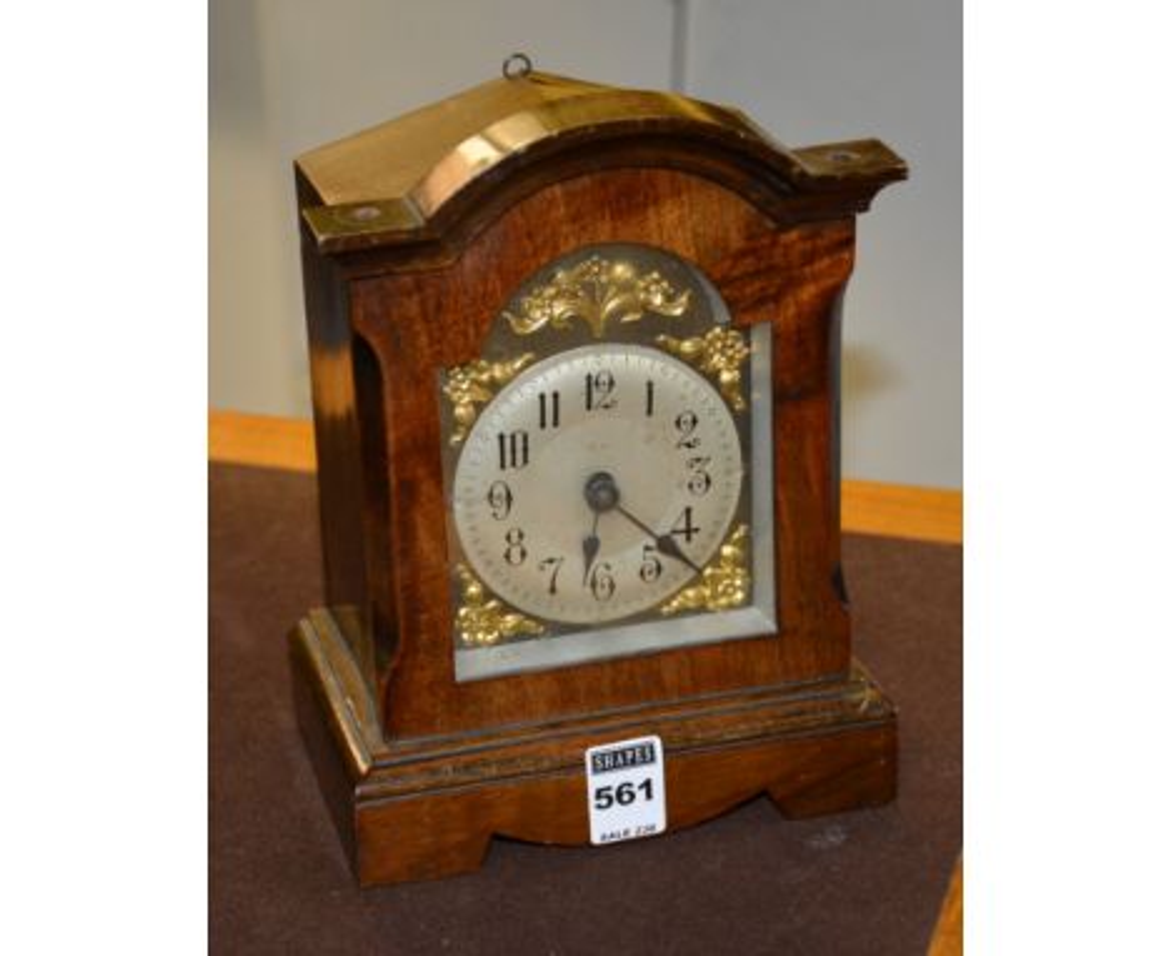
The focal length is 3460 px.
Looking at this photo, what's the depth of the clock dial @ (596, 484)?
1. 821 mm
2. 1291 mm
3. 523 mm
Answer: 2. 1291 mm
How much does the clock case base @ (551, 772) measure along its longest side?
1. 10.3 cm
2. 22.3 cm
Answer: 2. 22.3 cm
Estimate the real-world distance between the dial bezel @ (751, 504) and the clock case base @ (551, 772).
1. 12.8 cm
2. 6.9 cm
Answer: 1. 12.8 cm
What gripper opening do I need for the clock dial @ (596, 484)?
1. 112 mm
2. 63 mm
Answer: 1. 112 mm
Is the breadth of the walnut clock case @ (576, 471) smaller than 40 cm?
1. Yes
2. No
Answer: 1. Yes
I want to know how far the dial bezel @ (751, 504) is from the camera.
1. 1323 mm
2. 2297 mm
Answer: 1. 1323 mm
